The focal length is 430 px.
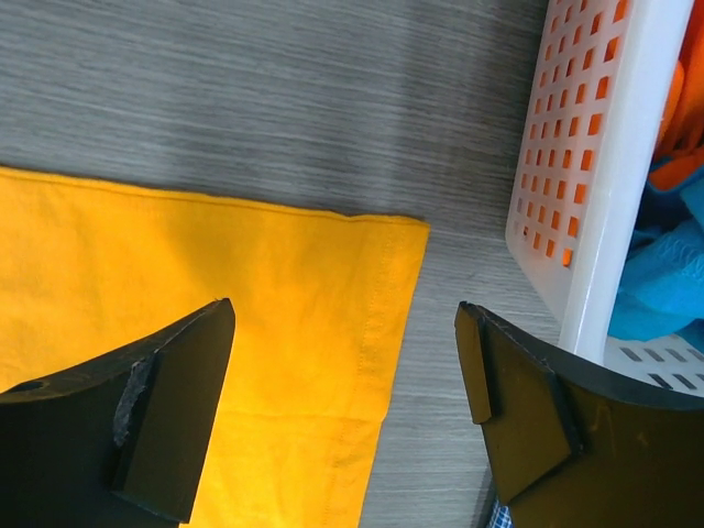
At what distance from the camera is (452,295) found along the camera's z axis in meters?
0.224

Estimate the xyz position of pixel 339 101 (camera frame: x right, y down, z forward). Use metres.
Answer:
(-0.006, -0.070, 0.186)

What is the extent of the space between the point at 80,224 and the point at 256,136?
0.270ft

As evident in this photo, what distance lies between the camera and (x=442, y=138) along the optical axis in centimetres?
20.0

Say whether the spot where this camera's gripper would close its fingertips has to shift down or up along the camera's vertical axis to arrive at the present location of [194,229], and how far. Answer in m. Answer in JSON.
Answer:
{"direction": "up", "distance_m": 0.033}

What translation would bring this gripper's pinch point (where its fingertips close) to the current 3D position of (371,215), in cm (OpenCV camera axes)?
(1.1, -4.1, 5.1)

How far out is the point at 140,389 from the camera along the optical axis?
85 millimetres

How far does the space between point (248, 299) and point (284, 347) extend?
0.030 m

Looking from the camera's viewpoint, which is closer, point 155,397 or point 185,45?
point 155,397

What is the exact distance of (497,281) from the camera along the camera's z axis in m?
0.227

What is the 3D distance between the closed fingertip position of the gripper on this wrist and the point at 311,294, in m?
0.061

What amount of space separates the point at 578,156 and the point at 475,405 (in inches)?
3.42

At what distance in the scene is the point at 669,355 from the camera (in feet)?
0.535

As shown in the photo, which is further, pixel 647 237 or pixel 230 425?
pixel 230 425

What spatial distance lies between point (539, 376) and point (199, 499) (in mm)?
207

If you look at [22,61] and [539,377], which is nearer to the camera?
[539,377]

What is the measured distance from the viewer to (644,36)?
10.3 cm

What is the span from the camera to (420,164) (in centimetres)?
20.1

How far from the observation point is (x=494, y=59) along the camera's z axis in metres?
0.195

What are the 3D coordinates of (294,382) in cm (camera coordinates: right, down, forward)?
(-3.0, 6.0, 21.8)

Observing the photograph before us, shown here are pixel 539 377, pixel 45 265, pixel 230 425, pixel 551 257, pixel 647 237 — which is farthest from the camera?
pixel 230 425

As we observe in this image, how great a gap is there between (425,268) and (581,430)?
146 mm

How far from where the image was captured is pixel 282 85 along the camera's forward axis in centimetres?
18.0

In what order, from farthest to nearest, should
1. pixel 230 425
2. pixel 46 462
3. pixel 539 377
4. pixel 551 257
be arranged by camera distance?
pixel 230 425, pixel 551 257, pixel 539 377, pixel 46 462

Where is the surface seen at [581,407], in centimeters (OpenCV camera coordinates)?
(3.9, 2.4, 7.2)

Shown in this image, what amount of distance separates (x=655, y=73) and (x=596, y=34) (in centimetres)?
4.4

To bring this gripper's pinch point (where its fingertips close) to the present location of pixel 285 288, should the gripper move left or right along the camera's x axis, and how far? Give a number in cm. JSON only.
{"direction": "left", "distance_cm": 3.0}
